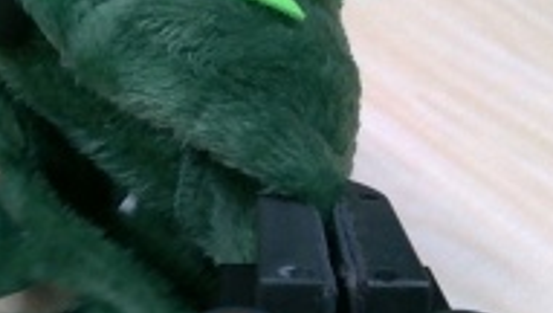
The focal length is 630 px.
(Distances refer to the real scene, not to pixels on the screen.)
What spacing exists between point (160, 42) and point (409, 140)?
218 millimetres

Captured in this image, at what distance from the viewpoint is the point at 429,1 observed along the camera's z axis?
0.360 metres

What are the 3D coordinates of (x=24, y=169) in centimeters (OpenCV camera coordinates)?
(-5.8, 0.3, 14.4)

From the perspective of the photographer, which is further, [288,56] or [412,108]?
[412,108]

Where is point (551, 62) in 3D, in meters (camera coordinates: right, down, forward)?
(0.141, -0.048, 0.329)

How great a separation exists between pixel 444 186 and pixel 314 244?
20.6 centimetres

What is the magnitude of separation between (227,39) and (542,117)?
0.252 m

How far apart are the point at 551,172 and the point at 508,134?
0.026 metres

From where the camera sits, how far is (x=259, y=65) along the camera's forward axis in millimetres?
91

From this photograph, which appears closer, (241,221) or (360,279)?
(360,279)

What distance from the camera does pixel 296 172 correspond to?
0.093m

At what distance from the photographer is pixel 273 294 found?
0.072 metres

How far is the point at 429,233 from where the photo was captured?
0.260m

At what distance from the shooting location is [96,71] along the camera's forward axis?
0.090 m

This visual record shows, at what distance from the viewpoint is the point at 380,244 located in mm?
81

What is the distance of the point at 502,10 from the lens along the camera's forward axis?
14.02 inches

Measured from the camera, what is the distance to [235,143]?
90 mm

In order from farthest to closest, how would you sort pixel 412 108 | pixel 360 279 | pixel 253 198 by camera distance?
pixel 412 108, pixel 253 198, pixel 360 279

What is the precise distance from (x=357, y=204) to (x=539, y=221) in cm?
19.8

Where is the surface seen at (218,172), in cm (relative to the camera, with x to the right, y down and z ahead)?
(-0.9, 0.3, 9.7)

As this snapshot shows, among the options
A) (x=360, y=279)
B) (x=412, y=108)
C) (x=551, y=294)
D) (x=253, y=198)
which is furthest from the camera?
(x=412, y=108)

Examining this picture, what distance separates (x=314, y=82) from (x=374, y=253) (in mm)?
29

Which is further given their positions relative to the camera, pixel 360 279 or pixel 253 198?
pixel 253 198
